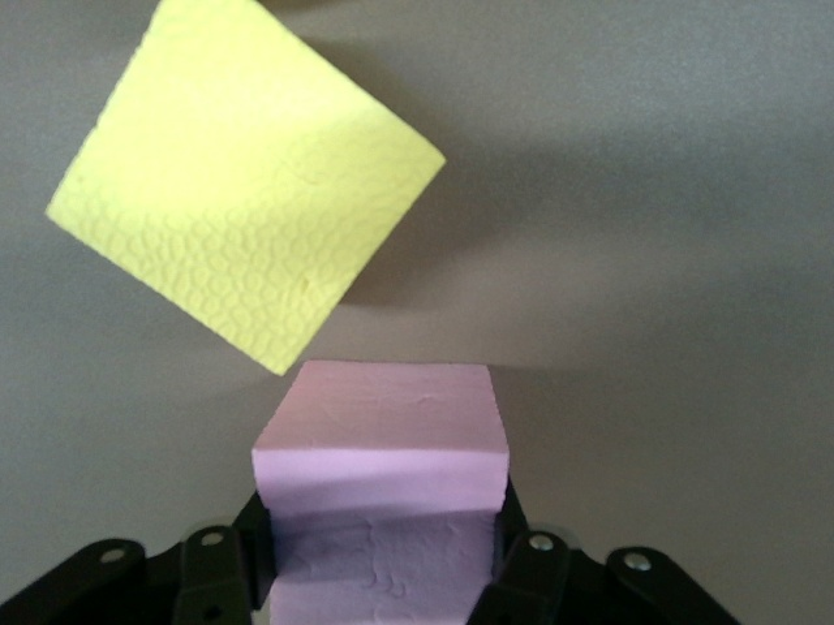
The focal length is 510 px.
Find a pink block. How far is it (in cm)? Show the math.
Pixel: (381, 458)
Endpoints: (259, 492), (503, 492)
Size in pixels = 503 - 259 = 244 px
True size: about 6.0 cm
Depth = focal length * true size / size in pixels = 510 * 6.0 / 244 = 12.5 cm
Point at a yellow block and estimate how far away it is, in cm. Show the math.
Pixel: (241, 179)
Endpoints: (118, 84), (362, 267)
Size in pixels = sqrt((362 - 118)^2 + (267 - 84)^2) = 305 px
True size: about 5.7 cm
Depth = focal length * true size / size in pixels = 510 * 5.7 / 305 = 9.5 cm
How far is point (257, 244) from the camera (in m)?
0.103
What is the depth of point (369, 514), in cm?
12.6
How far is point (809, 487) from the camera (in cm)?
19.0
